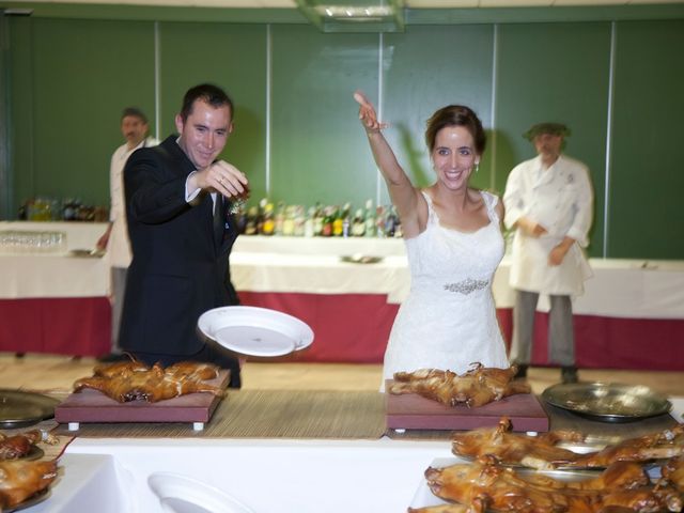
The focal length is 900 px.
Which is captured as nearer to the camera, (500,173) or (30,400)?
(30,400)

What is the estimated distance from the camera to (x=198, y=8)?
6930mm

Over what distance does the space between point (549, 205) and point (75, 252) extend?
2.89m

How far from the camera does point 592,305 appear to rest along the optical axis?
535cm

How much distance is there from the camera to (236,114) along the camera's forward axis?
23.3 ft

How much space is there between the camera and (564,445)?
1.64 m

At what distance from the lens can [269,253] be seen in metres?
6.14

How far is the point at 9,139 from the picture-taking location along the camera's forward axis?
7254 mm

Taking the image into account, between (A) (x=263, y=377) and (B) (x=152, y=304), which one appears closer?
(B) (x=152, y=304)

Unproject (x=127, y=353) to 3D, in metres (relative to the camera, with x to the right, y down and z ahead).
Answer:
(-0.55, 0.25, 2.33)

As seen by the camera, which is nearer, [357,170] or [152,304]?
[152,304]

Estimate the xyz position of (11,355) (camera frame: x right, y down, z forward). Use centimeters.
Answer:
(-216, 64, 589)

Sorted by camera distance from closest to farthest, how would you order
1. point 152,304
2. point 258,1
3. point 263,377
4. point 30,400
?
point 30,400
point 152,304
point 263,377
point 258,1

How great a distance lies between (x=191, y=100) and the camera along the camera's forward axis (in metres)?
2.30

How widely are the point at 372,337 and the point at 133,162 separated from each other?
3336 millimetres

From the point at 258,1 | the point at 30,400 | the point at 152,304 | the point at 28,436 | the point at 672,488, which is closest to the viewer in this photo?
the point at 672,488

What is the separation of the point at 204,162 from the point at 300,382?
3053 millimetres

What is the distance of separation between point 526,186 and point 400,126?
2105 millimetres

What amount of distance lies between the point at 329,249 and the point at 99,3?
2652 millimetres

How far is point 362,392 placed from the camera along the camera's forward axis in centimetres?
208

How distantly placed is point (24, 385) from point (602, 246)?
14.2 ft

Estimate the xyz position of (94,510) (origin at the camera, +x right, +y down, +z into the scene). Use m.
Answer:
(-0.42, 0.43, 1.52)

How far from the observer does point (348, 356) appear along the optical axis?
555 cm
